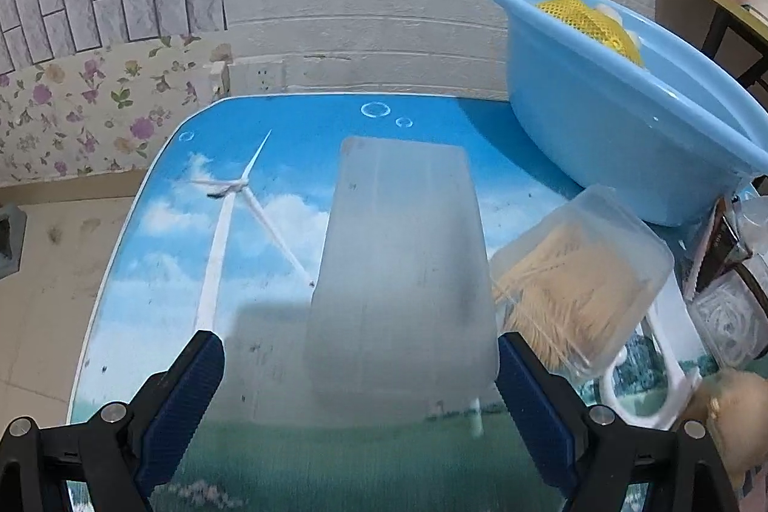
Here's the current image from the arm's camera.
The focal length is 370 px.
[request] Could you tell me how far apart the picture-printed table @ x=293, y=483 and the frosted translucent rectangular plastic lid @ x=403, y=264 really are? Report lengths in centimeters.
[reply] 8.3 cm.
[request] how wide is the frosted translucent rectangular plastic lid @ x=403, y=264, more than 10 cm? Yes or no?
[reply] No.
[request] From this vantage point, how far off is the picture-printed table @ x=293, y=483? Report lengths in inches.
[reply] 4.0 in.
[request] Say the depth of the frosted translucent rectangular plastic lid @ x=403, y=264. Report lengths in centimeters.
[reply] 12.0 cm.
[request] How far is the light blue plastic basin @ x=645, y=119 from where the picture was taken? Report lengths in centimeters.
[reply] 12.1 cm.
